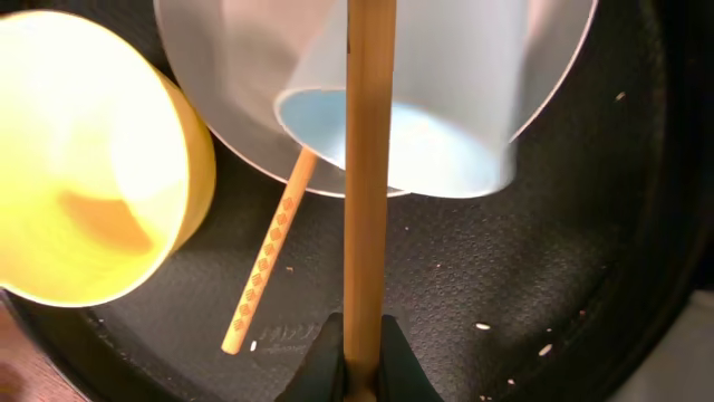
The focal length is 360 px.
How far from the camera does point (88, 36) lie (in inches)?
5.74

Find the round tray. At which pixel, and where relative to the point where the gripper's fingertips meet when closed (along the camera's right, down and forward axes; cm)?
[536,278], offset (8.8, 0.3, 7.9)

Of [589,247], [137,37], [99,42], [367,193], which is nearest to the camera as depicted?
[367,193]

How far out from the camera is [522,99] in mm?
150

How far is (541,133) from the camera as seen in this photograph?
0.17m

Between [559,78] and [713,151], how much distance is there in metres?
0.07

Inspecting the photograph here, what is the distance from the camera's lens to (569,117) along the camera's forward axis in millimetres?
165

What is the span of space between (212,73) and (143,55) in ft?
0.15

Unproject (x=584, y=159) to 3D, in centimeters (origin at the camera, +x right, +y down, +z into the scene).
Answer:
(10.6, -1.9, 16.6)

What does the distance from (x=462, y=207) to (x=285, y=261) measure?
94 millimetres

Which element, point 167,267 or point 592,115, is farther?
point 167,267

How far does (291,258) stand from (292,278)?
11mm

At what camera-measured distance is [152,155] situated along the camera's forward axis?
7.55 inches

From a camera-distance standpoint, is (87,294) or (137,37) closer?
(87,294)

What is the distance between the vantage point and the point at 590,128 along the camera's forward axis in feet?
0.54

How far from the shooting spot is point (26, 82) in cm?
16.3

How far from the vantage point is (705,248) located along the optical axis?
0.479 ft

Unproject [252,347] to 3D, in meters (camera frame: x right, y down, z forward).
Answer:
(-0.055, 0.081, 0.197)
